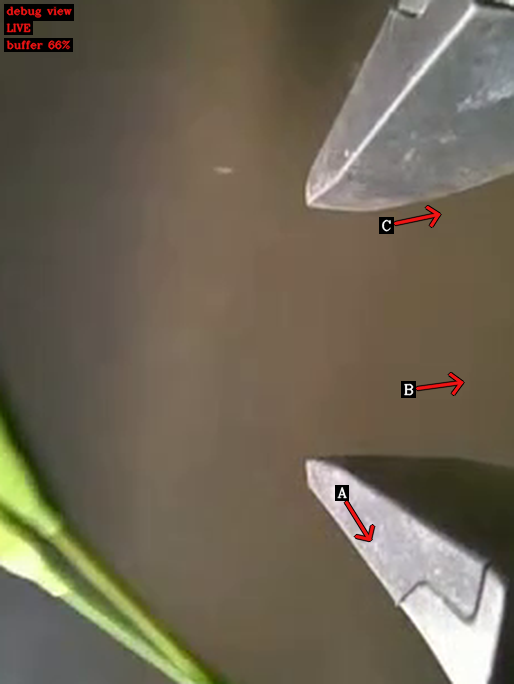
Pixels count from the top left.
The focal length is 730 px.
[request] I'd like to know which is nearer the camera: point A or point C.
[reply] Point A.
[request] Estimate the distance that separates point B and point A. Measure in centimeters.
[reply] 17.3 cm.
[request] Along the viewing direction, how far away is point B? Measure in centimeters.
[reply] 24.6 cm.
